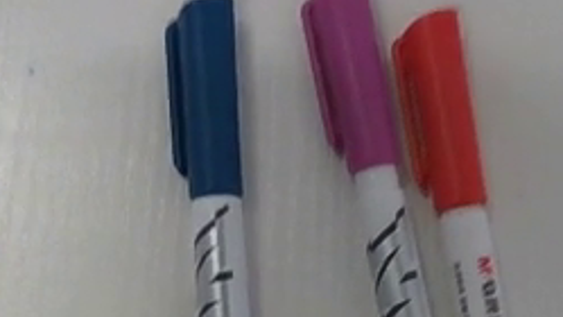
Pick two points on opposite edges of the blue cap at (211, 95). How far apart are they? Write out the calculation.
Physical size ≈ 1.4 cm
Edge pixels: (170, 97), (236, 94)
Size in pixels = √((236 − 170)² + (97 − 94)²) = 66 px
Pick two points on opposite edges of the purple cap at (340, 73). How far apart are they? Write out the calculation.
Physical size ≈ 1.5 cm
Edge pixels: (315, 79), (384, 64)
Size in pixels = √((384 − 315)² + (79 − 64)²) = 71 px
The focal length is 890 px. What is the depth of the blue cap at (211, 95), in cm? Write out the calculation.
Distance = focal length × physical size / size in pixels = 890 × 1.4 / 66 = 18.9 cm
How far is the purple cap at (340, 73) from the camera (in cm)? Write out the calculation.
Distance = focal length × physical size / size in pixels = 890 × 1.5 / 71 = 18.8 cm
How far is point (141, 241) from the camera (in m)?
0.180
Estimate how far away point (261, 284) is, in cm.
18.1
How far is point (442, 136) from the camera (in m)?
0.180
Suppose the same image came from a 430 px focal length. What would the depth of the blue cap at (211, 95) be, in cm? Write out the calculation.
Distance = focal length × physical size / size in pixels = 430 × 1.4 / 66 = 9.1 cm
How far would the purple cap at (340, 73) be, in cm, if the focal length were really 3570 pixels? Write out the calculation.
Distance = focal length × physical size / size in pixels = 3570 × 1.5 / 71 = 75.4 cm
